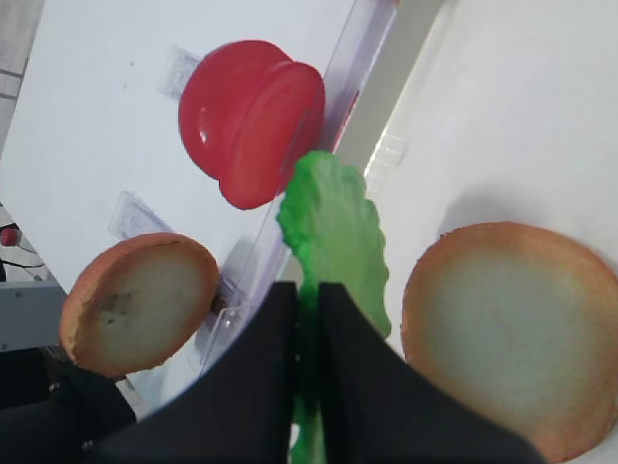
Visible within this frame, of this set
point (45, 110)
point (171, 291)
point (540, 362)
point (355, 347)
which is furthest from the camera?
point (45, 110)

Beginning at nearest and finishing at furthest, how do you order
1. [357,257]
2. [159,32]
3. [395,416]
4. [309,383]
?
1. [395,416]
2. [309,383]
3. [357,257]
4. [159,32]

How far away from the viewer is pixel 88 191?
18.40 inches

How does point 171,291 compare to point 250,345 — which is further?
point 171,291

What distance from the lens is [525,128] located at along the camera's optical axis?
0.742ft

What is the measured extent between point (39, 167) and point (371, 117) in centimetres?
42.8

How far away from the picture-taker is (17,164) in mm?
575

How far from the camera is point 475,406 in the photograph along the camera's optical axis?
21.3cm

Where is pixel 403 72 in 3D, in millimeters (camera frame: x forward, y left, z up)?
(265, -52, 88)

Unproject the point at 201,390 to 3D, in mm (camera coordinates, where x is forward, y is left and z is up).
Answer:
(73, 16, -23)

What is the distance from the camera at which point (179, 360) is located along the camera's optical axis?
1.200ft

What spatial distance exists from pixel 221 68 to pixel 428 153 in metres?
0.116

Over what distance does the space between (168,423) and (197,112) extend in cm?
20.3

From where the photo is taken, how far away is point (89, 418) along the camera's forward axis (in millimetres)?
413

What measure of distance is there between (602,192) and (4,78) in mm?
3512

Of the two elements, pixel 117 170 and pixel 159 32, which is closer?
pixel 159 32

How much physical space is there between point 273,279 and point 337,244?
0.172 m

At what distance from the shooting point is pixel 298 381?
0.364 feet

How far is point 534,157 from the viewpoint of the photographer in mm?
223

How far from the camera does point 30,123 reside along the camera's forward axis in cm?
56.1

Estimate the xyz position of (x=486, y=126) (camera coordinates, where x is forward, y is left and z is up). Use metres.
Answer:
(0.238, -0.087, 0.052)

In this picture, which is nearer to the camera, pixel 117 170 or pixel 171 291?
pixel 171 291

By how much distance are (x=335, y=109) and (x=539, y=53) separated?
11.1 centimetres
